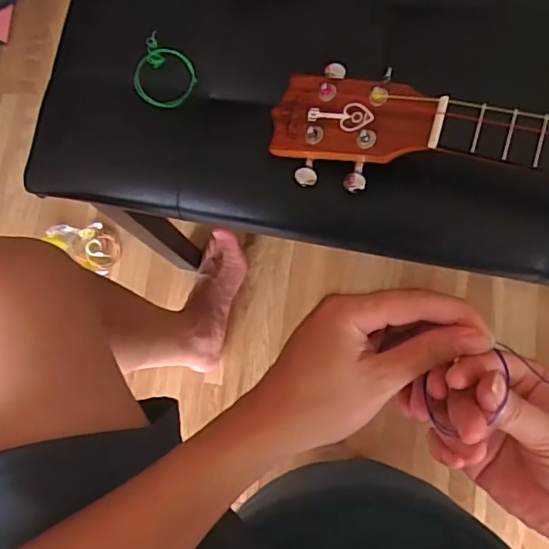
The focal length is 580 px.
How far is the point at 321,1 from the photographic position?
478mm

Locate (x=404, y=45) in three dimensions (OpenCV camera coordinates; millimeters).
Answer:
(105, -185, 466)

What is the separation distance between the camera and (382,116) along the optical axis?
0.404 meters

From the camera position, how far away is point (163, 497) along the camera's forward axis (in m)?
0.310

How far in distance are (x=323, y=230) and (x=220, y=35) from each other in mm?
186

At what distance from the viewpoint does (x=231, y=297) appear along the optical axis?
2.887ft

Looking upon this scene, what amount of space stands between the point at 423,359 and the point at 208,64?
0.309 metres

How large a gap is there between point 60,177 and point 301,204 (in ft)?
0.679

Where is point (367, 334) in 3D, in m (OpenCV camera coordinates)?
(0.050, 0.032, 0.309)

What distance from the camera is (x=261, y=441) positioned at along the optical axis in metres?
0.303

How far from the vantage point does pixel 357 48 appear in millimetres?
469

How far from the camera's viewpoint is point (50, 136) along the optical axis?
1.604 ft

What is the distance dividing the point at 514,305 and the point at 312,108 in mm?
619

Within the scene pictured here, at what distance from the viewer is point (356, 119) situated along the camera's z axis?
412 millimetres

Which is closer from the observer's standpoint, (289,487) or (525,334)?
(289,487)

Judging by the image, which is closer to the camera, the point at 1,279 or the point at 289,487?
the point at 1,279

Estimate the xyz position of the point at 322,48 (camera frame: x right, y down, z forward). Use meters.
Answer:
(0.039, -0.185, 0.471)

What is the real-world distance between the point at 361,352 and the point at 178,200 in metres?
0.222

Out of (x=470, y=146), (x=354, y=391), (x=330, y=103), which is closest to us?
(x=354, y=391)

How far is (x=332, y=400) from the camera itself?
29.9 centimetres

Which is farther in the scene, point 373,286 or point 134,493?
point 373,286

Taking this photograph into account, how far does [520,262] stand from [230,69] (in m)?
0.277

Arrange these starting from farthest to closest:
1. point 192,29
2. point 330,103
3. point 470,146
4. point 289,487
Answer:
point 289,487, point 192,29, point 330,103, point 470,146
